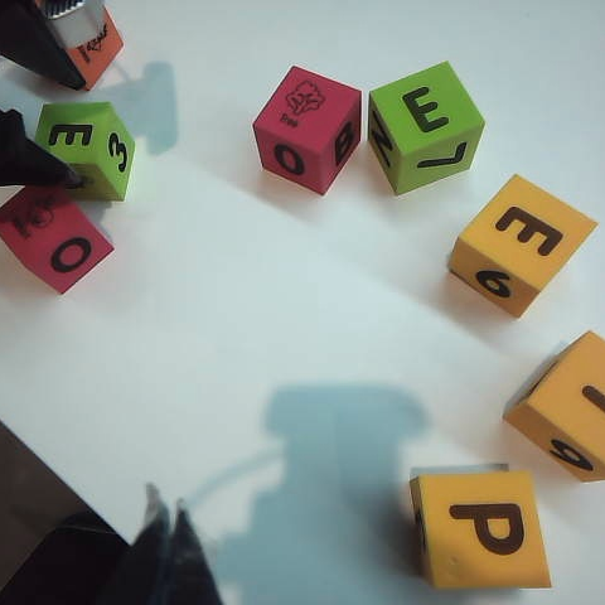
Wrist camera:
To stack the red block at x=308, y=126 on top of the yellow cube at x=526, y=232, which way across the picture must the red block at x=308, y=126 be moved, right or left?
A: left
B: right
B
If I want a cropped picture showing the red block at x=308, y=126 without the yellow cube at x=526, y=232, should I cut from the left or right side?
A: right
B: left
A
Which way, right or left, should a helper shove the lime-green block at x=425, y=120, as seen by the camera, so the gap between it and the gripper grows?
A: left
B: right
B
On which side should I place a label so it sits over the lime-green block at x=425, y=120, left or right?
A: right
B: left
A
